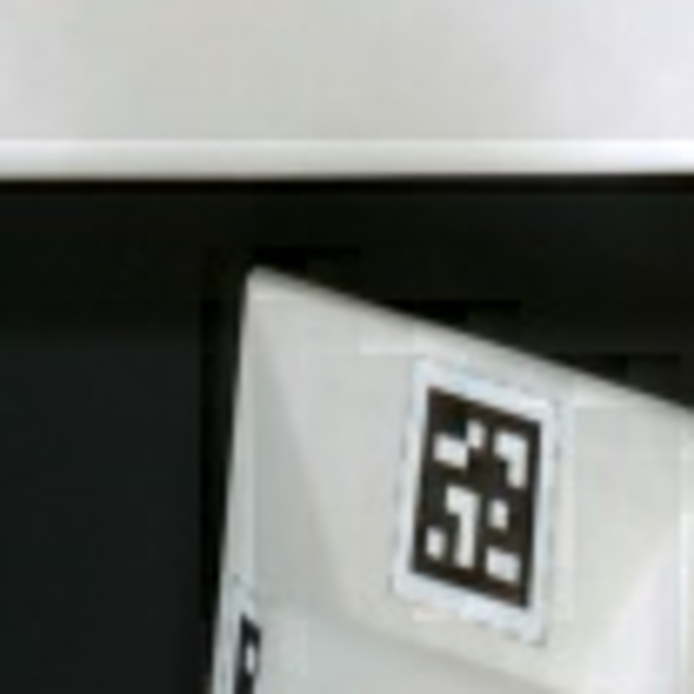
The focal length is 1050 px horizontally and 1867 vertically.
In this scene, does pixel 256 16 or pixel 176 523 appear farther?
pixel 176 523

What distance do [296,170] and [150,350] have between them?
1.89 inches

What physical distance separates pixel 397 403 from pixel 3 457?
7.7 cm

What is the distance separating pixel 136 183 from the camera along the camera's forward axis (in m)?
0.195

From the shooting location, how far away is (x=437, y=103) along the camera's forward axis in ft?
0.522

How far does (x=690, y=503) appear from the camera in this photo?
17.5 cm

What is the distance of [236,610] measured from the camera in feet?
0.614

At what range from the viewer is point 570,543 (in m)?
0.171

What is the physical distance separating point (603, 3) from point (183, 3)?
0.062 meters

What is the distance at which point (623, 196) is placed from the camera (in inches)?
7.34

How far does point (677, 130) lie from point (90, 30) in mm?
88

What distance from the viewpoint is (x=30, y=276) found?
19.8 centimetres

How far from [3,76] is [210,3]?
32 millimetres

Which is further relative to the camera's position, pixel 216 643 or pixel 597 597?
pixel 216 643

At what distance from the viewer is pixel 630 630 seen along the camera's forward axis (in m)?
0.169

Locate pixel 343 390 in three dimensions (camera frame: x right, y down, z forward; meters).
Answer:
(-0.001, 0.004, 0.176)

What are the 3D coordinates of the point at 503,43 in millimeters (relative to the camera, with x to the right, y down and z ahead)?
(23, -26, 158)

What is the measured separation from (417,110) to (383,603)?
4.4 cm

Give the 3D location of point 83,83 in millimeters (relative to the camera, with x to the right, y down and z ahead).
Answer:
(-39, -22, 163)

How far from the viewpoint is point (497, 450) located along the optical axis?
0.175m
